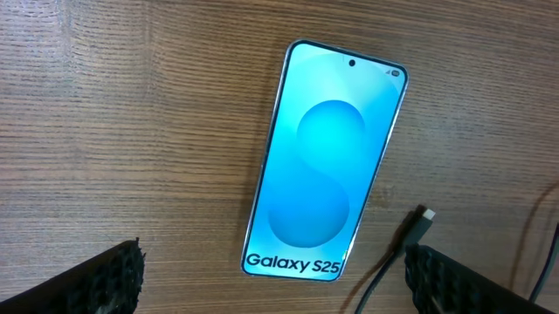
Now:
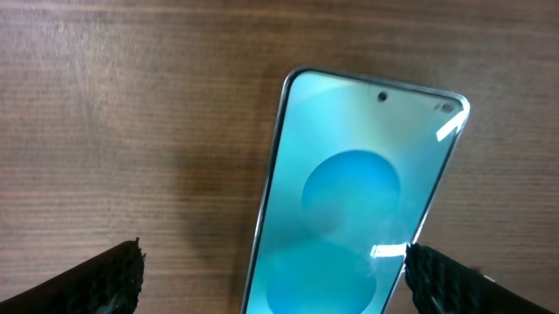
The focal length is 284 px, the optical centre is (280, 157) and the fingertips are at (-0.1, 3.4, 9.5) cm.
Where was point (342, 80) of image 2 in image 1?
[326, 50]
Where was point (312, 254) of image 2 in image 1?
[303, 180]
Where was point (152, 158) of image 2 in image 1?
[190, 101]
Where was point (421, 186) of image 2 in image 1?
[379, 128]
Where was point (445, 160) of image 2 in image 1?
[395, 111]
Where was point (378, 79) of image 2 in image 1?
[349, 50]
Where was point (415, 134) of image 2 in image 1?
[374, 91]
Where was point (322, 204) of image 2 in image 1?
[312, 139]
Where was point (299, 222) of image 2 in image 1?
[295, 153]
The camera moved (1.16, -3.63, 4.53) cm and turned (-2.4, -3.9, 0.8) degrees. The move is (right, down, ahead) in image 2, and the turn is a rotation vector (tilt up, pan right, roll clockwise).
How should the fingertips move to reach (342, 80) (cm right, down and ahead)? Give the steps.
Same point in image 1: (326, 50)
Lens distortion: small
Corrected for the turn = (326, 50) rotated by (2.4, 3.9, -0.8) degrees = (345, 34)
Disparity in y = 34 - 80 = -46 px
Pixels from centre = 34 - 157 = -123 px
Depth = (focal length * move down - pixels from centre * move ahead) / disparity = (284 * (-3.63) - (-123) * 4.53) / (-46) = (-1030.92 - (-557.19)) / (-46) = -473.73 / (-46) = 10.3 cm
Right of the camera = (x - centre x) * depth / focal length = (342 - 280) * 10.3 / 284 = 2.2 cm
Down from the camera = (y - centre y) * depth / focal length = (80 - 157) * 10.3 / 284 = -2.8 cm
Offset = (right, down, depth) - fingertips = (2.2, -2.8, 10.3) - (-0.1, 3.4, 9.5) = (2.3, -6.2, 0.8) cm
Is that point where the fingertips would close? no
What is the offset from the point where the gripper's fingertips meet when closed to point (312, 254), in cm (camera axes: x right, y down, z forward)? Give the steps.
Same point in image 1: (303, 180)
Lens distortion: small
Corrected for the turn = (303, 180) rotated by (2.4, 3.9, -0.8) degrees = (323, 168)
Disparity in y = 168 - 254 = -86 px
Pixels from centre = 168 - 157 = 11 px
Depth = (focal length * move down - pixels from centre * move ahead) / disparity = (284 * (-3.63) - 11 * 4.53) / (-86) = (-1030.92 - 49.83) / (-86) = -1080.75 / (-86) = 12.6 cm
Right of the camera = (x - centre x) * depth / focal length = (312 - 280) * 12.6 / 284 = 1.4 cm
Down from the camera = (y - centre y) * depth / focal length = (254 - 157) * 12.6 / 284 = 4.3 cm
Offset = (right, down, depth) - fingertips = (1.4, 4.3, 12.6) - (-0.1, 3.4, 9.5) = (1.5, 0.9, 3.1) cm
Is that point where the fingertips would close? no
